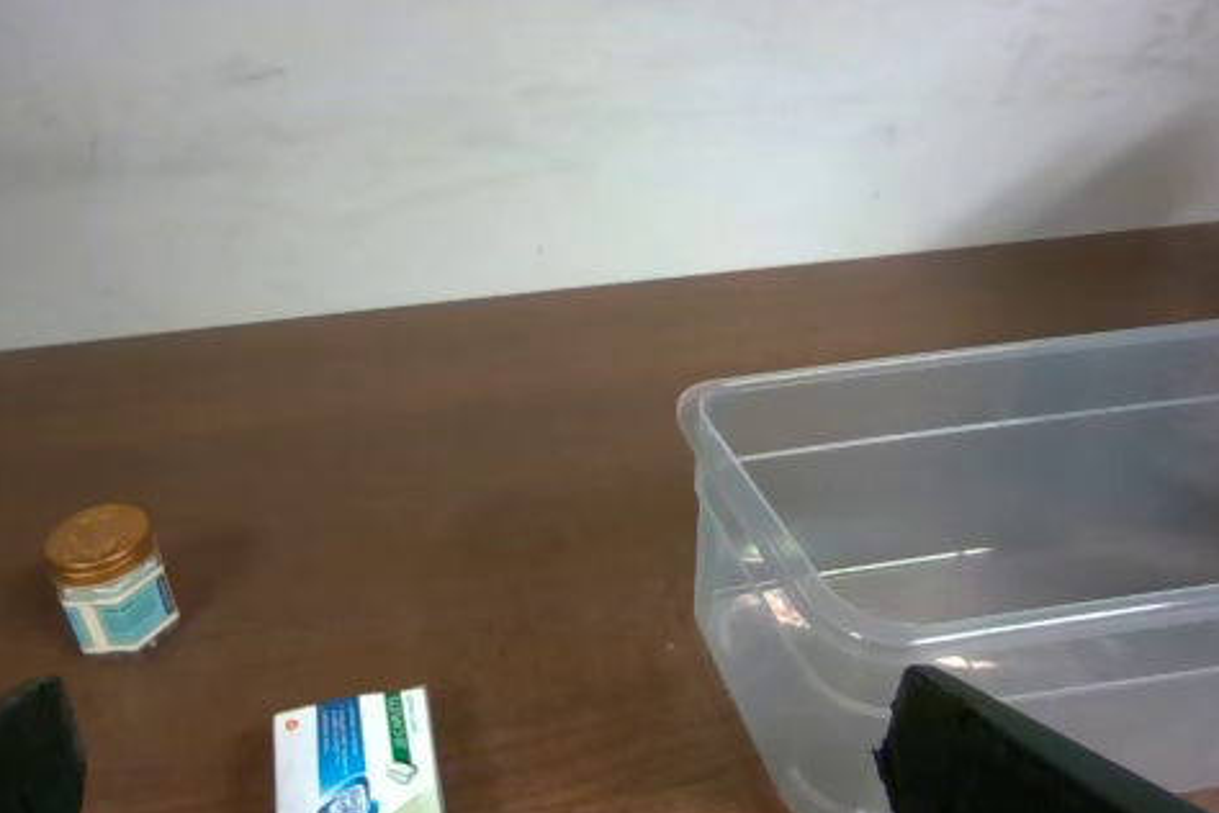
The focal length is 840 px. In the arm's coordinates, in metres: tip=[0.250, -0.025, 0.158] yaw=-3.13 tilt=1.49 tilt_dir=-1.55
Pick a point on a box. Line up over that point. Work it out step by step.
Box: pixel (353, 780)
Where the gripper would land: below the picture
Offset right in the picture: about -0.049 m
Offset up in the picture: about 0.097 m
Picture right, in the arm's axes = (cos(yaw), sin(yaw)) = (cos(-3.13), sin(-3.13)) = (-1.000, -0.012)
Picture up, in the arm's axes = (-sin(yaw), cos(yaw)) = (0.012, -1.000)
Move = offset right * picture right + offset up * picture up = -0.049 * (-1.000, -0.012) + 0.097 * (0.012, -1.000) = (0.050, -0.096) m
New position = tip + move = (0.250, -0.025) + (0.050, -0.096) = (0.300, -0.121) m
Distance to move = sqrt(0.050^2 + (-0.096)^2) = 0.108 m
Lined up to begin with (within 0.02 m)? 0.108 >= 0.02, so no
